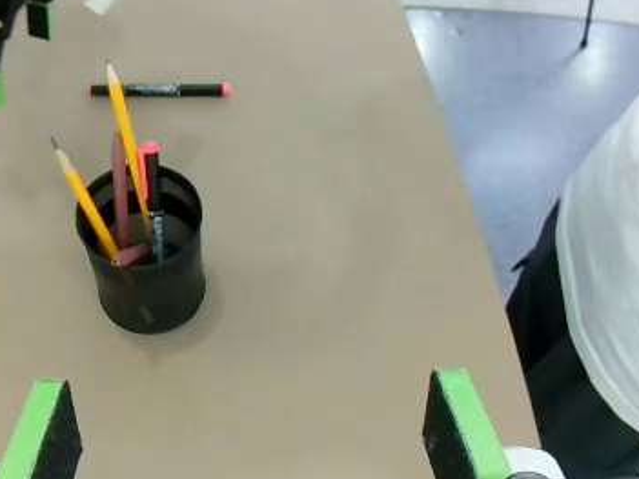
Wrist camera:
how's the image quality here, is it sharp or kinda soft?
it's a bit soft and low-res, but the main objects are still easy to make out.
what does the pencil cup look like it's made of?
it looks like black metal mesh.
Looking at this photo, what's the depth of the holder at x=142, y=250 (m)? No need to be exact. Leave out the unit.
0.43
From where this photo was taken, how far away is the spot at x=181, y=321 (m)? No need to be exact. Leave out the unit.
0.47
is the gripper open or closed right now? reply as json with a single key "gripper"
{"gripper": "open"}
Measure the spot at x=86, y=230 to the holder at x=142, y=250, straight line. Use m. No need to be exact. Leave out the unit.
0.04
